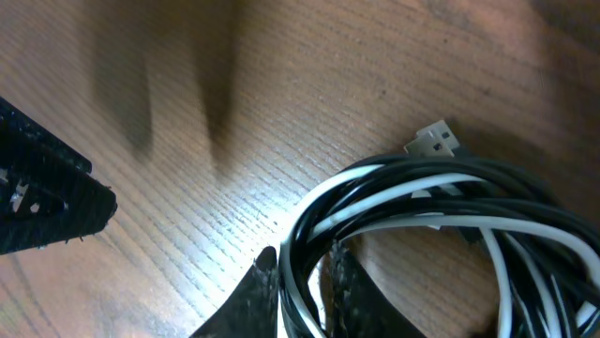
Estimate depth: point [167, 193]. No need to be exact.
around 162 millimeters
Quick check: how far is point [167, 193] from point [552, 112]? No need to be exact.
around 175 millimeters
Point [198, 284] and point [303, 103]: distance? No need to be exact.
around 106 millimeters
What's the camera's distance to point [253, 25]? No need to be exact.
around 147 millimeters
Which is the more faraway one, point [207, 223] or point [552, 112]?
point [207, 223]
